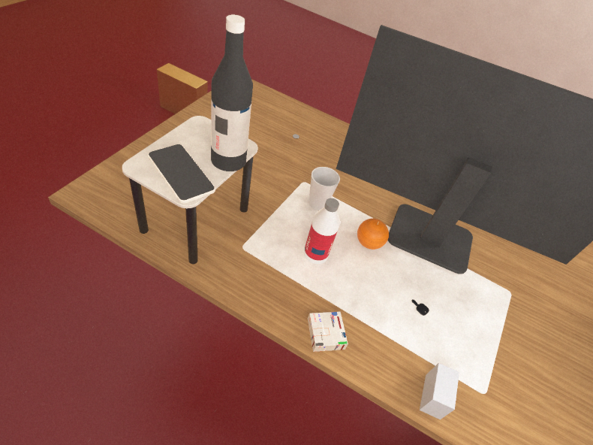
Of the box @ (326, 331) and point (425, 232), the more remote from the camera is point (425, 232).
Between point (76, 434) and the bottle @ (322, 232), the lens is nearest to the bottle @ (322, 232).
The monitor @ (473, 152) lies at roughly 91 centimetres from the camera.
Along the camera's viewing axis, point (327, 333) is 86 centimetres out.
